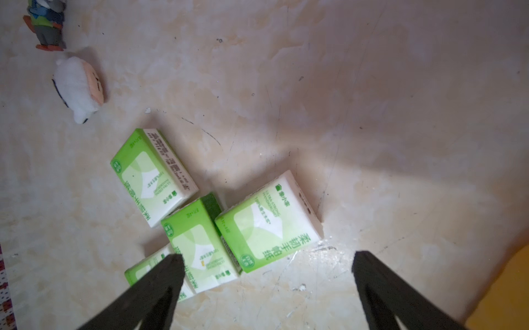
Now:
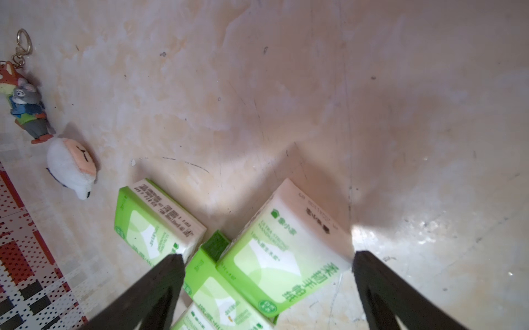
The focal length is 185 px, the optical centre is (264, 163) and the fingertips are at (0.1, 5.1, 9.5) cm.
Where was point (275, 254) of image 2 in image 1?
[268, 218]
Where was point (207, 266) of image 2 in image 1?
[201, 215]
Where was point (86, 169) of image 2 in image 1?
[96, 98]
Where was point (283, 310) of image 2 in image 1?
[255, 268]
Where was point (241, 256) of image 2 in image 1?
[241, 215]
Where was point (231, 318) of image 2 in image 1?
[203, 263]
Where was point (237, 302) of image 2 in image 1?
[216, 249]
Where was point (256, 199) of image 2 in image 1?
[252, 179]
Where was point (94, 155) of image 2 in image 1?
[106, 88]
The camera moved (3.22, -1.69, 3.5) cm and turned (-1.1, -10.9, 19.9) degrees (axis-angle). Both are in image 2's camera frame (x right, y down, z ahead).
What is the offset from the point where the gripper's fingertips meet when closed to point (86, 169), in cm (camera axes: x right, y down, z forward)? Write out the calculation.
Same point in image 1: (96, 98)
Lens distortion: small
Corrected for the turn = (96, 98) rotated by (1.1, 10.9, -19.9) degrees = (140, 151)
Parallax in x = 140 − 86 = 54 px
Pixels from centre = 140 − 264 = -124 px
Depth = (focal length × move right − pixels from centre × move ahead) / parallax = (185 × 3.22 − (-124) × 3.5) / 54 = (595.7 − (-434)) / 54 = 1029.7 / 54 = 19.1 cm
Right of the camera = (x − centre x) × depth / focal length = (86 − 264) × 19.1 / 185 = -18.4 cm
Down from the camera = (y − centre y) × depth / focal length = (169 − 163) × 19.1 / 185 = 0.6 cm
Offset = (right, down, depth) − fingertips = (-18.4, 0.6, 19.1) − (0.1, 5.1, 9.5) = (-18.5, -4.5, 9.6) cm
Between the fingers? no
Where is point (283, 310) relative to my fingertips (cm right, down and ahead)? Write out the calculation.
Same point in image 1: (255, 268)
Lens distortion: small
Corrected for the turn = (255, 268) rotated by (1.1, 10.9, -19.9) degrees = (326, 257)
Parallax in y = 257 − 310 = -53 px
Pixels from centre = 257 − 163 = 94 px
Depth = (focal length × move down − pixels from centre × move ahead) / parallax = (185 × (-1.69) − 94 × 3.5) / (-53) = (-312.65 − 329) / (-53) = -641.65 / (-53) = 12.1 cm
Right of the camera ≈ 1.2 cm
Down from the camera ≈ 9.0 cm
Offset = (right, down, depth) − fingertips = (1.2, 9.0, 12.1) − (0.1, 5.1, 9.5) = (1.1, 3.9, 2.6) cm
Between the fingers? no
